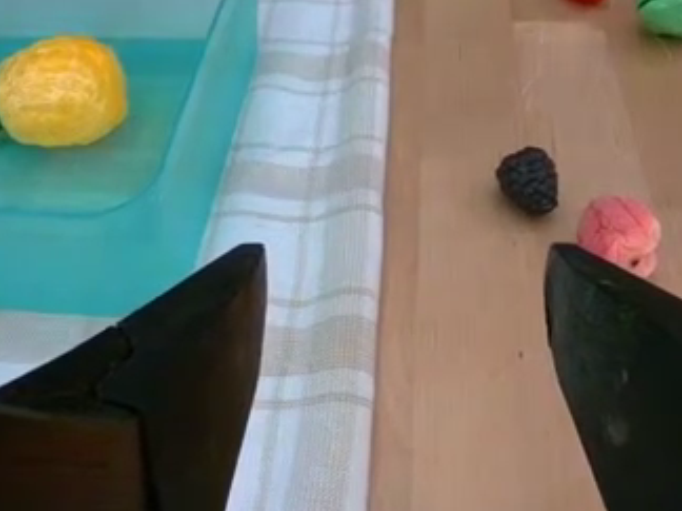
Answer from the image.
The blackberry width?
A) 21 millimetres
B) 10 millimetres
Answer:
A) 21 millimetres
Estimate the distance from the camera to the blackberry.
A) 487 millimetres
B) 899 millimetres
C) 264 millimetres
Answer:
C) 264 millimetres
